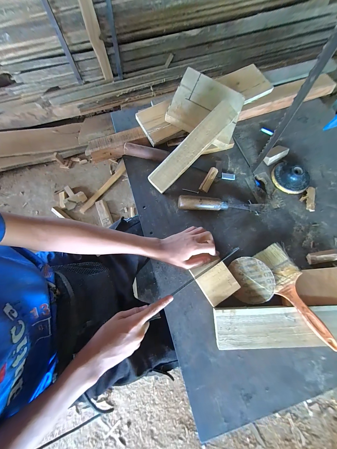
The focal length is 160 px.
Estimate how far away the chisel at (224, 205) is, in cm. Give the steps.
Edges: (177, 202), (265, 206)
True size ≈ 21.1 cm
Size in pixels = sqrt((265 - 177)^2 + (206 - 202)^2) = 88 px
Distance = focal length * true size / size in pixels = 160 * 21.1 / 88 = 38.4 cm
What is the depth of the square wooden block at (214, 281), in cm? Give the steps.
Edges: (191, 268), (217, 305)
True size ≈ 9.5 cm
Size in pixels = sqrt((217 - 191)^2 + (305 - 268)^2) = 45 px
Distance = focal length * true size / size in pixels = 160 * 9.5 / 45 = 33.8 cm
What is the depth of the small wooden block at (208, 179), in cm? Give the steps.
Edges: (215, 167), (202, 191)
True size ≈ 7.2 cm
Size in pixels = sqrt((215 - 202)^2 + (191 - 167)^2) = 27 px
Distance = focal length * true size / size in pixels = 160 * 7.2 / 27 = 42.7 cm
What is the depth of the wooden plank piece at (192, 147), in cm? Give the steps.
Edges: (231, 106), (154, 186)
True size ≈ 25.7 cm
Size in pixels = sqrt((231 - 154)^2 + (186 - 106)^2) = 111 px
Distance = focal length * true size / size in pixels = 160 * 25.7 / 111 = 37.0 cm
